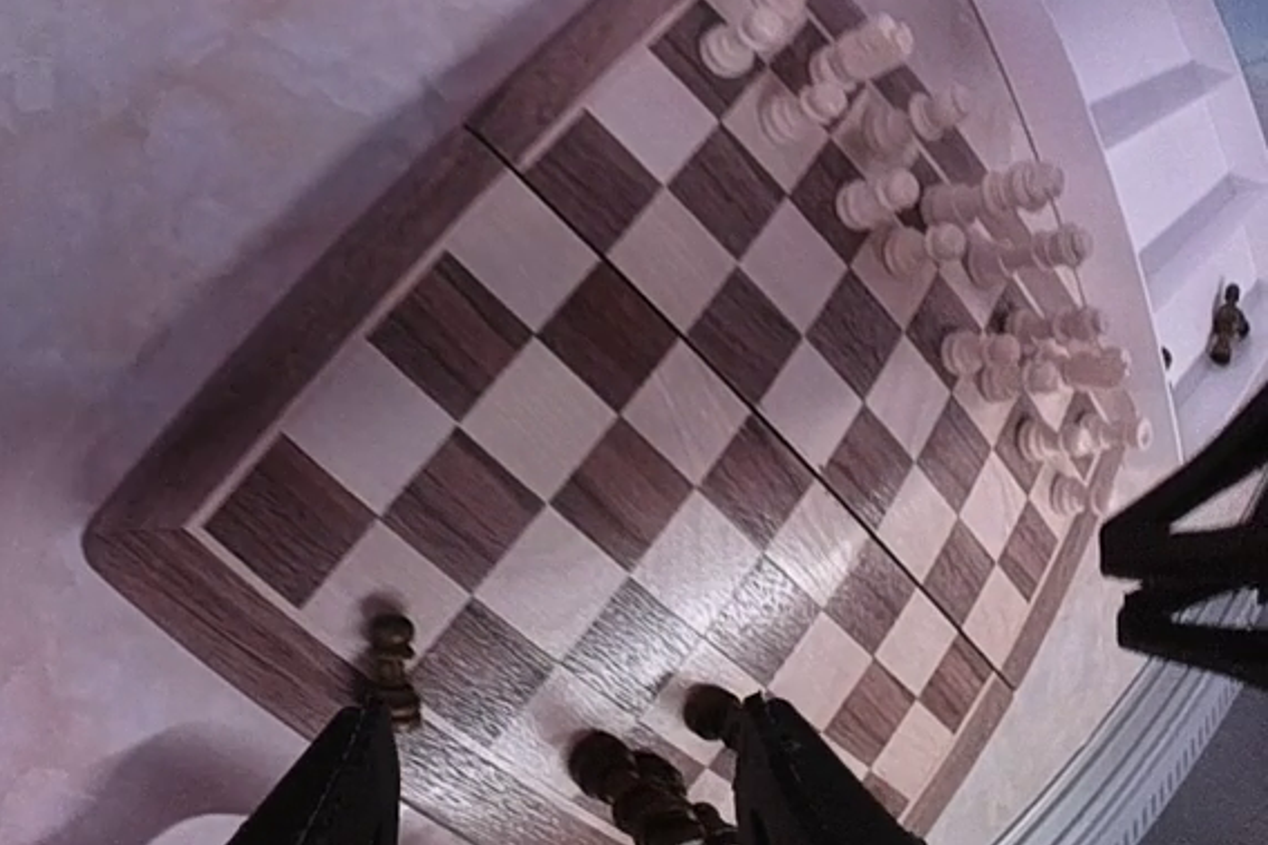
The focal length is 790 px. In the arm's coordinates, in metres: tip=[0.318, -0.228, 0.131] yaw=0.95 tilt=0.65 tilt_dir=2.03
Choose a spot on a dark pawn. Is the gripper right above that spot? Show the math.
Dark pawn: pixel (390, 633)
Spot straight below the gripper: (426, 600)
Offset right in the image ≈ -0.010 m
Offset up in the image ≈ -0.006 m
Image right, in the arm's axes = (cos(yaw), sin(yaw)) = (cos(0.95), sin(0.95)) = (0.582, 0.813)
Image up, in the arm's axes = (-sin(yaw), cos(yaw)) = (-0.813, 0.582)
Move = offset right · image right + offset up · image up = -0.010 · (0.582, 0.813) + (-0.006) · (-0.813, 0.582) = (-0.001, -0.012) m
New position = tip + move = (0.318, -0.228) + (-0.001, -0.012) = (0.317, -0.240) m
Length of the move = √((-0.001)² + (-0.012)²) = 0.012 m
Lined up (within 0.02 m)? 0.012 < 0.02, so yes
